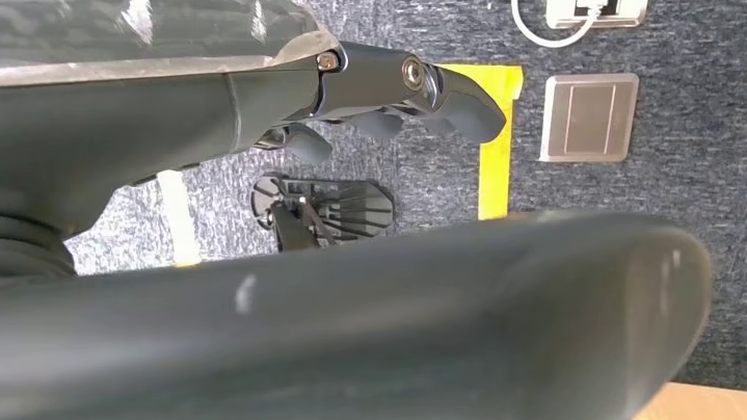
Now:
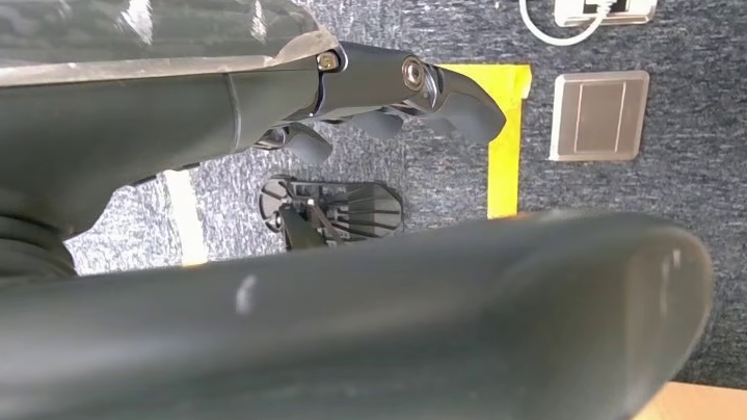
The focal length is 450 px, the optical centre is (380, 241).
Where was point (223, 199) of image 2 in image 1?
[215, 196]
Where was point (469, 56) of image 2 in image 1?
[461, 56]
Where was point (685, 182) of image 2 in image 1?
[672, 184]
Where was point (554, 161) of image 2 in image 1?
[544, 162]
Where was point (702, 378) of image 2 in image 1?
[688, 378]
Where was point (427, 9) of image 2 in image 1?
[420, 9]
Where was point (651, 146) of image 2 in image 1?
[640, 148]
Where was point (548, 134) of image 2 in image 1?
[538, 135]
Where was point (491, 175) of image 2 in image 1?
[482, 174]
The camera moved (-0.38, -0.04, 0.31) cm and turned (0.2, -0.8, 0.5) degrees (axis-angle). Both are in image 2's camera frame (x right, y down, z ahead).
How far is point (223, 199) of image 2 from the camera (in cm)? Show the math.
Match in image 1: (215, 196)
Lens distortion: small
Without the rotation = (215, 196) rotated by (-0.2, 0.8, -0.5) degrees = (222, 199)
Shift in x = 222 - 223 = -1 px, too small to triangulate
Depth: about 85.7 cm
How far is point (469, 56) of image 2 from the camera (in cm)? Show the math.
Match in image 1: (461, 56)
Lens distortion: small
Without the rotation = (461, 56) rotated by (-0.2, 0.8, -0.5) degrees = (466, 57)
Shift in x = 466 - 469 = -3 px, too small to triangulate
Depth: about 66.9 cm
